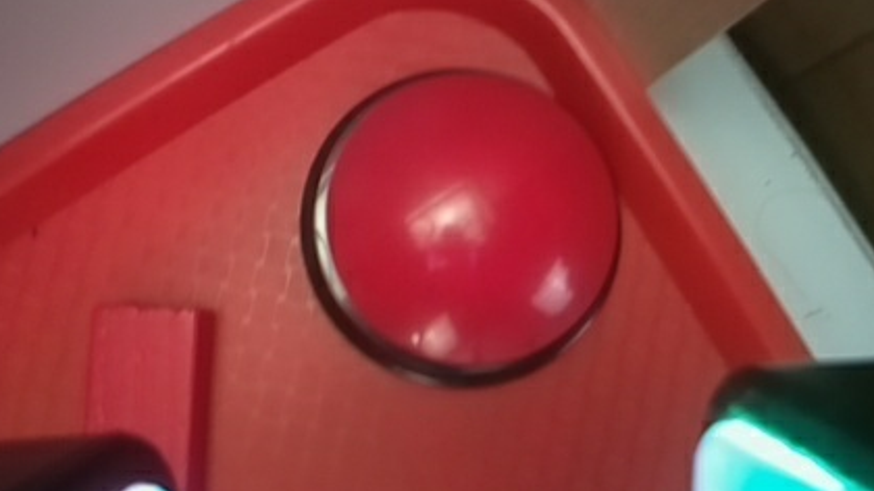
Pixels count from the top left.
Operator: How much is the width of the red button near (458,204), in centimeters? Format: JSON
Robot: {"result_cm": 7.5}
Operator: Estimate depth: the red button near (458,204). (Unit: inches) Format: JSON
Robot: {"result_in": 6.2}
